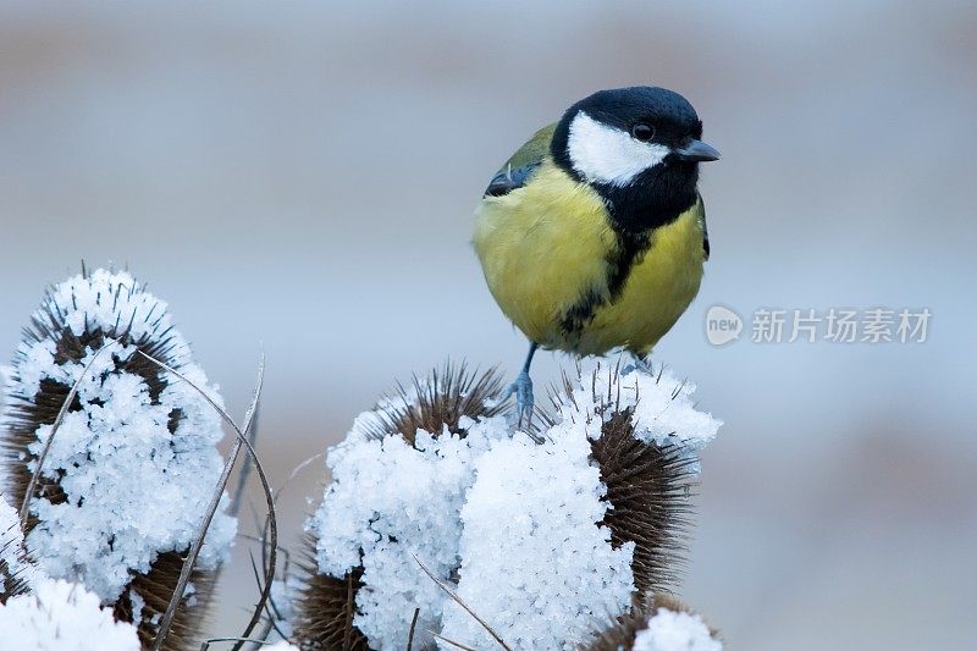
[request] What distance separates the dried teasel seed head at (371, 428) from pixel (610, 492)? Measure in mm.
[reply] approx. 73 millimeters
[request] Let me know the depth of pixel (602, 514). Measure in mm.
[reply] approx. 400 millimeters
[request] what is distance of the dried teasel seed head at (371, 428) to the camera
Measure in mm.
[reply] approx. 451 millimeters
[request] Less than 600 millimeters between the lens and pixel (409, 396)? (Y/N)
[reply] Y
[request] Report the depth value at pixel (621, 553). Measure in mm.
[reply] approx. 397 millimeters
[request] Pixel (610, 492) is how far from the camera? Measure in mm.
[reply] approx. 403 millimeters
